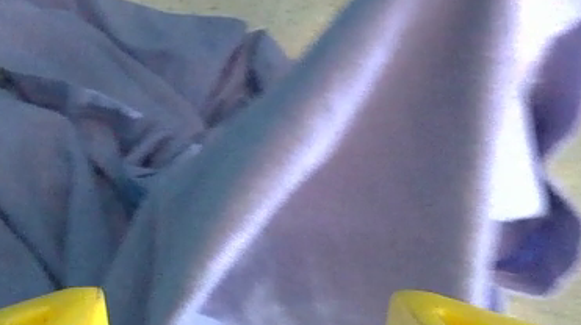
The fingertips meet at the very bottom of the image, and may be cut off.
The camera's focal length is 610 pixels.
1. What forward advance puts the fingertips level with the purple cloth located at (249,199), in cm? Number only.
2.2
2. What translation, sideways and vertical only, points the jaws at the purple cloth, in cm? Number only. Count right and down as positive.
[0.0, -0.7]
